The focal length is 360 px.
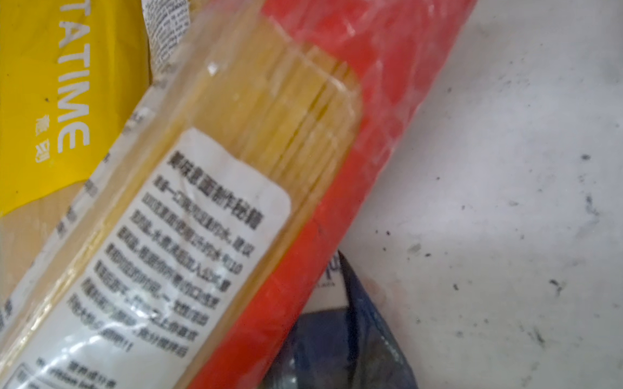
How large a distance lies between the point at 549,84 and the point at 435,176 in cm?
4.7

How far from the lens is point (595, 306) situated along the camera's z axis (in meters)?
0.112

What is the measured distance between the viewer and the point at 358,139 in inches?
3.42

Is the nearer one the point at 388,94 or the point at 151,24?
the point at 388,94

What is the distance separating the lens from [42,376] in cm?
7.2

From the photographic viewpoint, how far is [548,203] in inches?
4.94

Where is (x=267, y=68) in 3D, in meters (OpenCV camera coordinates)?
(-0.010, -0.025, 0.087)

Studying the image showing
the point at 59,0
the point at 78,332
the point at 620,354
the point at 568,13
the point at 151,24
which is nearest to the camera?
the point at 78,332

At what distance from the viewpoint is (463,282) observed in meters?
0.124

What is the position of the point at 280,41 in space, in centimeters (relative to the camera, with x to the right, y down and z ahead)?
(-0.7, -3.1, 8.8)

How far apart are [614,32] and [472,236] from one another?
78 mm

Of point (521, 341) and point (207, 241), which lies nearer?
point (207, 241)

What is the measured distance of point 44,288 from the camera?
0.079m

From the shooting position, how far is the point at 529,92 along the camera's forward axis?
140mm

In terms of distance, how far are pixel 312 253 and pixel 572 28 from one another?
0.408 feet

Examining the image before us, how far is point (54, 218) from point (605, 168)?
0.202m

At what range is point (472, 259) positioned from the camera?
0.126m

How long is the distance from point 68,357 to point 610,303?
148mm

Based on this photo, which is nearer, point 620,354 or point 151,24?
point 620,354

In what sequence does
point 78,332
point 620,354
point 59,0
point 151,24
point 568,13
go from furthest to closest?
point 59,0 > point 151,24 > point 568,13 > point 620,354 > point 78,332

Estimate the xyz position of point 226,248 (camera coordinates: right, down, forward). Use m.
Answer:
(-0.019, 0.011, 0.078)

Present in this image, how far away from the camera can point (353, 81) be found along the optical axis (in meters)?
0.086

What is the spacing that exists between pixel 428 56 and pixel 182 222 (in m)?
0.066
